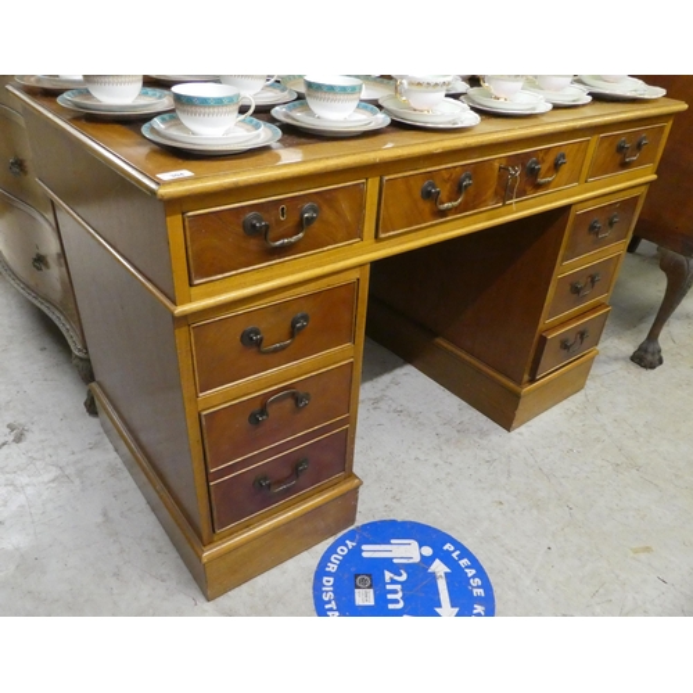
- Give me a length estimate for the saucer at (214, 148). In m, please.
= 0.179
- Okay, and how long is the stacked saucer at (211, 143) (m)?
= 0.183
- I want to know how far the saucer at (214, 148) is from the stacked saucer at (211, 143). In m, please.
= 0.008
